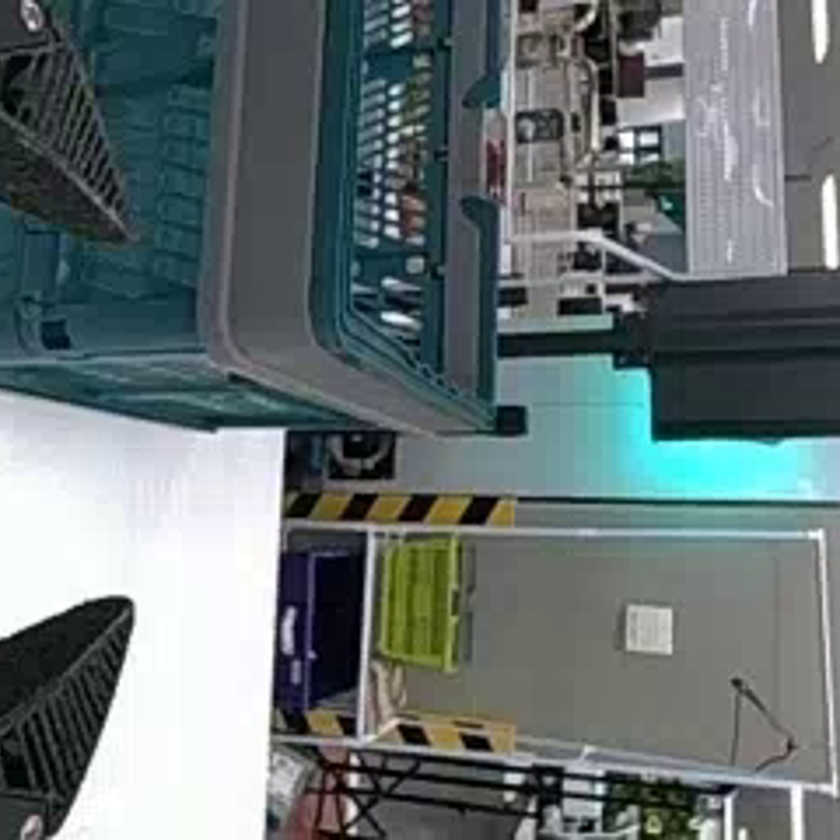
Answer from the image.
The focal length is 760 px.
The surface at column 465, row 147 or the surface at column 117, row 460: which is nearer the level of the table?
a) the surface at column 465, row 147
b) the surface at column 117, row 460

b

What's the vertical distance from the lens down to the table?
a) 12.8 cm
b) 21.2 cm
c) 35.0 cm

c

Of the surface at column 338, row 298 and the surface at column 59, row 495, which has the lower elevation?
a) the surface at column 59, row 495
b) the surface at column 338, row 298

a

